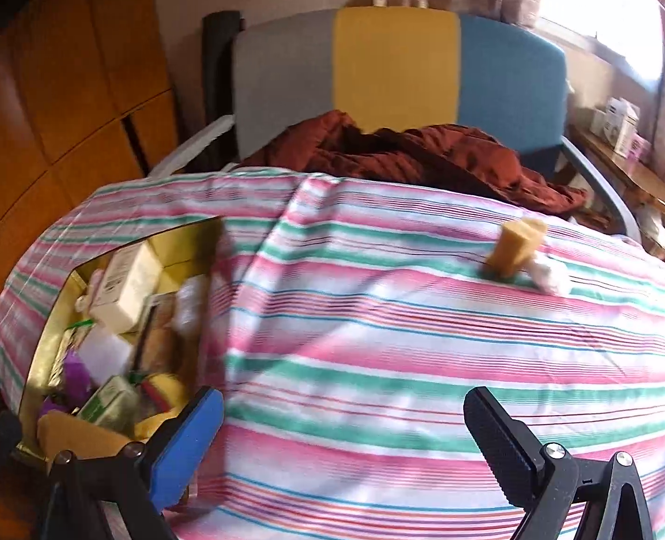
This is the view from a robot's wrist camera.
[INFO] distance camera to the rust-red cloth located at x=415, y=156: 482 mm
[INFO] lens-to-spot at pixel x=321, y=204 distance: 399 mm
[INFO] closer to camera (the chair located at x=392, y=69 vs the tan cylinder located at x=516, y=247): the tan cylinder
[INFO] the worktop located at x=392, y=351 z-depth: 232 mm
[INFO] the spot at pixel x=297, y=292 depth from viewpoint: 283 mm
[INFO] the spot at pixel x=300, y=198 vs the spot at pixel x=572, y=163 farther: the spot at pixel x=572, y=163
